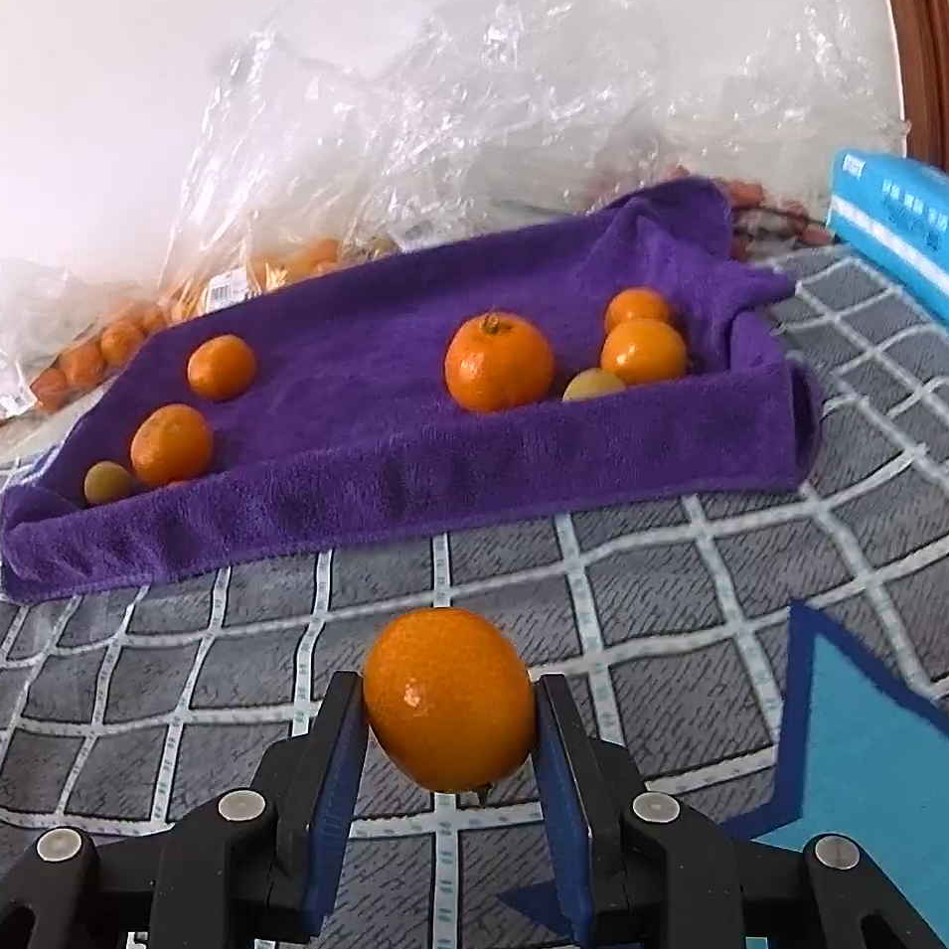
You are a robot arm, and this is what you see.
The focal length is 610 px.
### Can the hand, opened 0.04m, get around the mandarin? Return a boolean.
true

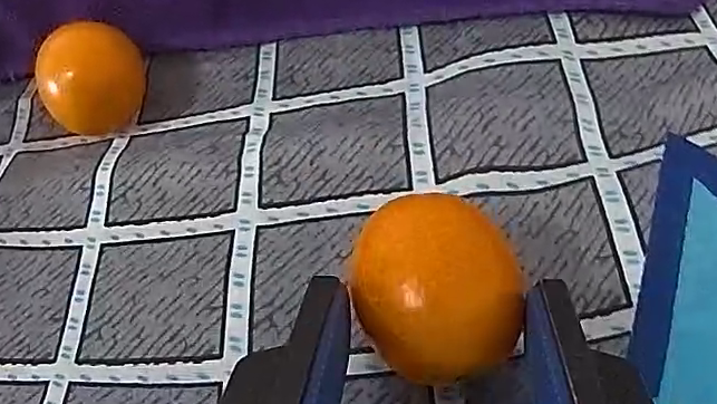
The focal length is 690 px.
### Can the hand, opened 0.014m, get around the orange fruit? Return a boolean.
false

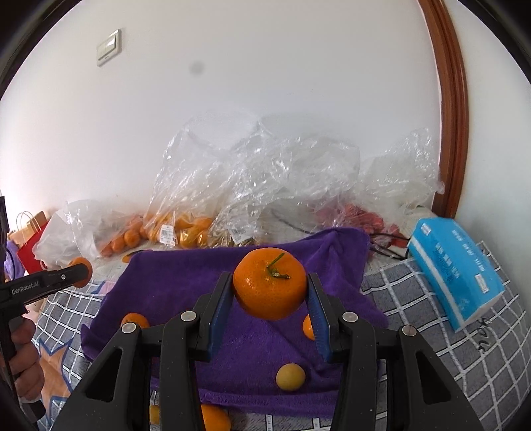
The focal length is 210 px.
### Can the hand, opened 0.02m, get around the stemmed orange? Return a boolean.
false

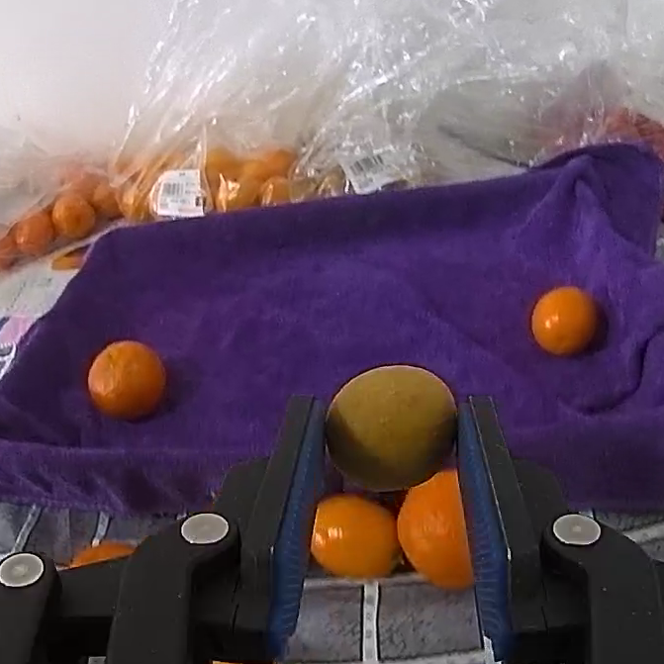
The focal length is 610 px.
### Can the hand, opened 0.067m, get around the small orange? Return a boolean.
true

